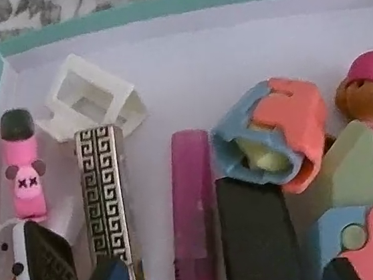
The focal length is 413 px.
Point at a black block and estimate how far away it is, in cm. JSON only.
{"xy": [260, 252], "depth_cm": 15.1}
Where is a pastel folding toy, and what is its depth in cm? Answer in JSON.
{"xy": [280, 138], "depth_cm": 15.4}
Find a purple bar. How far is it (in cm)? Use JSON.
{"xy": [192, 213], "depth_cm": 19.0}
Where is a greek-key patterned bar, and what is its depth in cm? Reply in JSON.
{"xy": [106, 206], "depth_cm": 17.8}
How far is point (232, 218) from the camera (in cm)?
15.8
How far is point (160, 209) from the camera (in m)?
0.204
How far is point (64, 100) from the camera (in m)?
0.208
